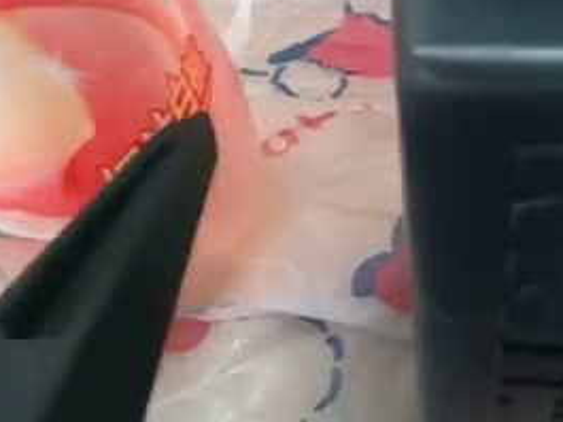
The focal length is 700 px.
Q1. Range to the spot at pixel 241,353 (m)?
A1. 0.146 m

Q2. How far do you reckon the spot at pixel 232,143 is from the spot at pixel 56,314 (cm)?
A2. 5.4 cm

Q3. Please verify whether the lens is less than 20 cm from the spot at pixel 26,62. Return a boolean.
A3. true

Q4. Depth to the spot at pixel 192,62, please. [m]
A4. 0.119 m

